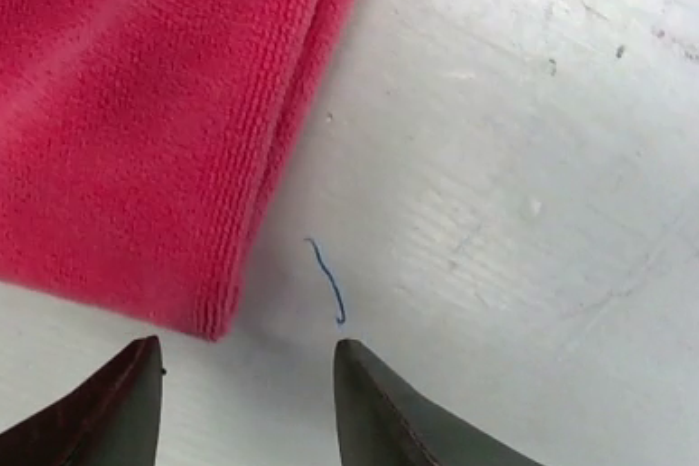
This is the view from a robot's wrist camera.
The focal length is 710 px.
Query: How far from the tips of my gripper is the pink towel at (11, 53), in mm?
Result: roughly 79 mm
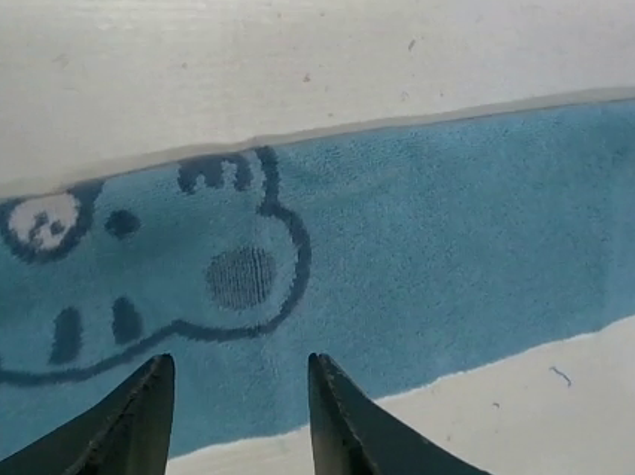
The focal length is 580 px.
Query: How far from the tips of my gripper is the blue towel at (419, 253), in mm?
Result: roughly 127 mm
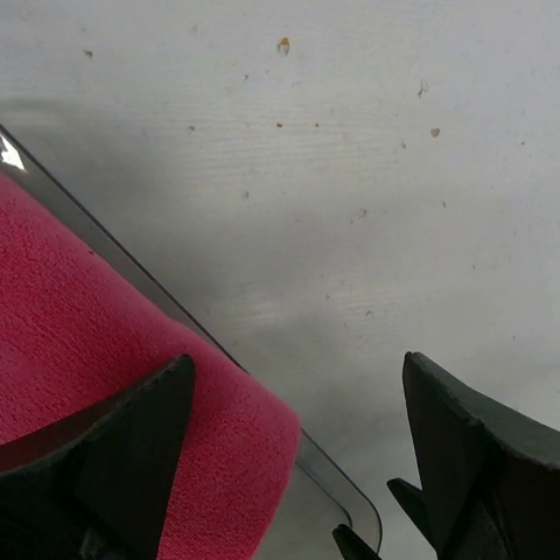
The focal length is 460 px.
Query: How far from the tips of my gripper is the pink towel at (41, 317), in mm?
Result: roughly 80 mm
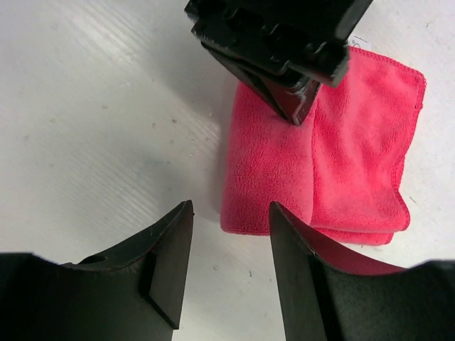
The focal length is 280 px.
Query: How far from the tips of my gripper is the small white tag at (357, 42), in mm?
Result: roughly 188 mm
